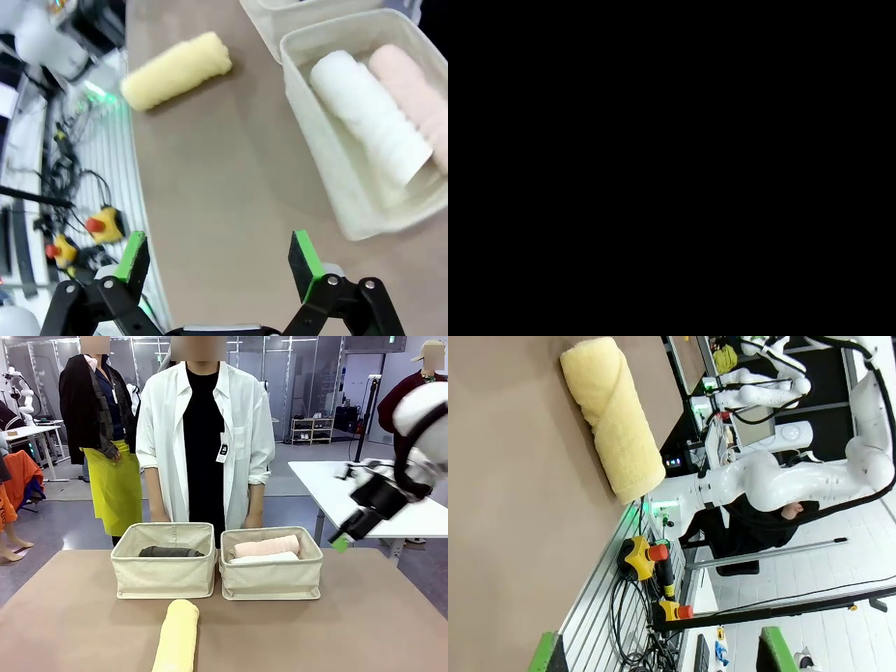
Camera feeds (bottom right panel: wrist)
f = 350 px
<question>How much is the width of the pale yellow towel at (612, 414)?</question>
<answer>The pale yellow towel at (612, 414): about 7.1 cm.</answer>
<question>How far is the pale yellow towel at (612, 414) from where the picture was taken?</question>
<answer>The depth is 41.0 cm.</answer>
